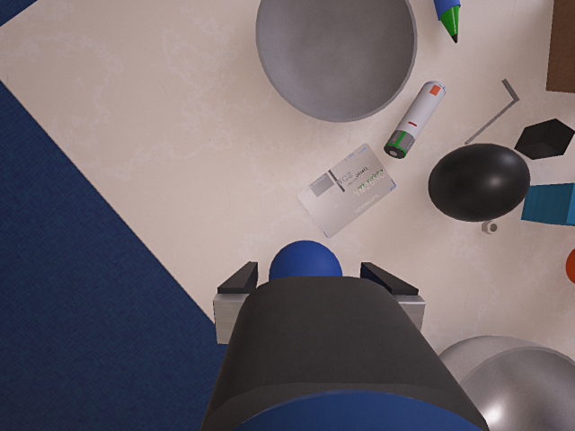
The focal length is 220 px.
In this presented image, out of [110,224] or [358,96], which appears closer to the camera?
[358,96]

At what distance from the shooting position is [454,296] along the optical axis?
0.770 ft

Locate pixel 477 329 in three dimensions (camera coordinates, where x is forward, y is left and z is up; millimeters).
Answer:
(239, -203, -122)

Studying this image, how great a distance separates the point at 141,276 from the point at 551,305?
1.10m

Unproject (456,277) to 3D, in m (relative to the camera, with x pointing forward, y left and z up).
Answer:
(0.234, -0.177, -0.065)

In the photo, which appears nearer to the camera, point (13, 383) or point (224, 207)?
point (224, 207)

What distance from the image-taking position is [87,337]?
0.90 m

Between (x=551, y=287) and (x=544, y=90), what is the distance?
0.21 meters

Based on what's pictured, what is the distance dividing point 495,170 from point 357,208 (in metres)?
0.10

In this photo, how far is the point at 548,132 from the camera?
20.6 cm

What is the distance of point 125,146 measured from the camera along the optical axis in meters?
0.20

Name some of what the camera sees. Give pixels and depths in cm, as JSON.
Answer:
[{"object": "ball", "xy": [305, 260], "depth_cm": 16.3}, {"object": "hex key", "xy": [500, 113], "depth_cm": 22.4}, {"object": "nut", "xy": [492, 225], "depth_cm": 23.1}, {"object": "bowl", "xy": [337, 54], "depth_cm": 20.6}, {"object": "battery", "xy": [415, 119], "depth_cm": 19.9}, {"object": "card", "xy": [347, 190], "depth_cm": 21.7}]

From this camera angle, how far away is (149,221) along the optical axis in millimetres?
203

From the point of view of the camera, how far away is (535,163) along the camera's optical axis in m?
0.23

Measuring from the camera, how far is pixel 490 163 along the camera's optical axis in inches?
6.44

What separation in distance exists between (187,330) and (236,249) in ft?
3.03

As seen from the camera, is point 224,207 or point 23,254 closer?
point 224,207

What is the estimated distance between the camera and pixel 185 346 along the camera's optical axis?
933mm
